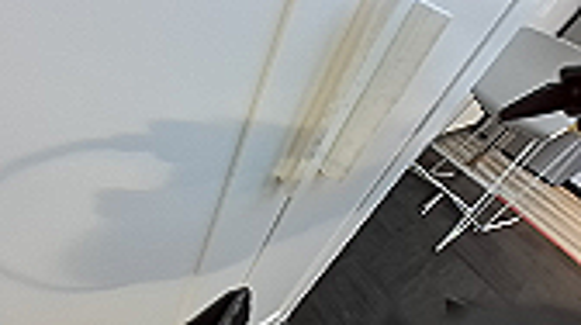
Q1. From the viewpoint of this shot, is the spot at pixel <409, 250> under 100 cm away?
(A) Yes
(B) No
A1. B

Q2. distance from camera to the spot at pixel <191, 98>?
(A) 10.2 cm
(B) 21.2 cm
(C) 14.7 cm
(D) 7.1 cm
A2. B

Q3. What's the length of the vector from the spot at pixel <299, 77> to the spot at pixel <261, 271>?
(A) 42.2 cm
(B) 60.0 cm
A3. A

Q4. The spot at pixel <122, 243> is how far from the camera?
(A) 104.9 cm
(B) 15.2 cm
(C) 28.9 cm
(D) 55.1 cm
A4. C

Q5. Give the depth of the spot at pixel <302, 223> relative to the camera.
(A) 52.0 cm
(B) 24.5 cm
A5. A

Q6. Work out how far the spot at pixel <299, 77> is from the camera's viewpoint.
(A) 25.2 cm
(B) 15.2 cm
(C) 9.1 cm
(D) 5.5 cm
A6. A

